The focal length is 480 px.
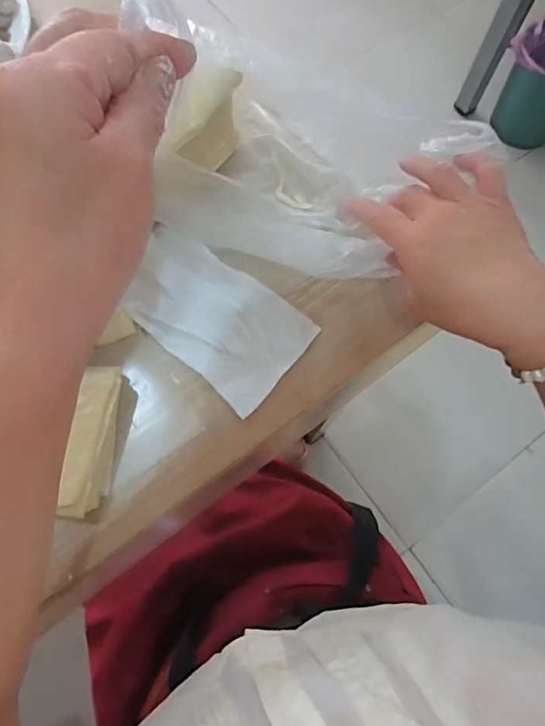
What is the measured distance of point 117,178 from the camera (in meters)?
0.159

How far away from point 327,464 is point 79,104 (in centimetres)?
102.3

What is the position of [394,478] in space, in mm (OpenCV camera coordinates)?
(281, 264, 1111)

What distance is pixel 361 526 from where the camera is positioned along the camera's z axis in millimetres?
521

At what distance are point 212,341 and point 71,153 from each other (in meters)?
0.225

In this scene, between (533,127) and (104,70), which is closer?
(104,70)

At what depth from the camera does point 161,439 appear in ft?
1.157

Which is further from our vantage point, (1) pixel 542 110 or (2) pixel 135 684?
(1) pixel 542 110

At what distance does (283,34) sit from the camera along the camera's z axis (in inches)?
64.67

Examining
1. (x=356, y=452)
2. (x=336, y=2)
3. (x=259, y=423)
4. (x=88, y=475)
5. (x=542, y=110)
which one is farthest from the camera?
(x=336, y=2)

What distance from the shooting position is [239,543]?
0.507 m

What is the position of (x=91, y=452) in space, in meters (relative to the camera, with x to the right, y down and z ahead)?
(-0.121, 0.059, 0.320)

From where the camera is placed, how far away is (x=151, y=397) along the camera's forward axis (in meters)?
0.360

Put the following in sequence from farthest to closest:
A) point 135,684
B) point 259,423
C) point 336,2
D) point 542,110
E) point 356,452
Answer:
point 336,2 → point 542,110 → point 356,452 → point 135,684 → point 259,423

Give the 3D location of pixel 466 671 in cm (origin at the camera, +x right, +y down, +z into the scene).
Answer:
(9.1, 14.5, 23.1)

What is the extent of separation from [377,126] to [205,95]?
155.9 cm

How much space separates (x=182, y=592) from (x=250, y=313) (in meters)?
0.301

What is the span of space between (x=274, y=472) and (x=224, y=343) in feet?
0.796

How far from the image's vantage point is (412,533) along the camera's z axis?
110.4 cm

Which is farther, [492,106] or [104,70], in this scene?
[492,106]

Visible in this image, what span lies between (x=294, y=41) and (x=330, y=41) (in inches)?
5.14

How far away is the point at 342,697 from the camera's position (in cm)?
23.5

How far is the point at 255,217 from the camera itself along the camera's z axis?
1.245 ft
